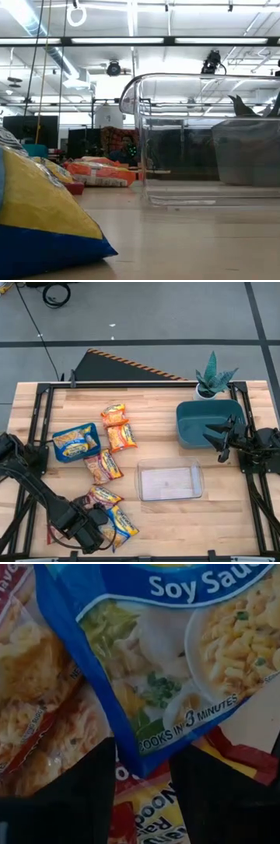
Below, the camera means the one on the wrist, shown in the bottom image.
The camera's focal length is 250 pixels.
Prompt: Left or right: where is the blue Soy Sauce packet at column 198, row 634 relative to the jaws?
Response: Right

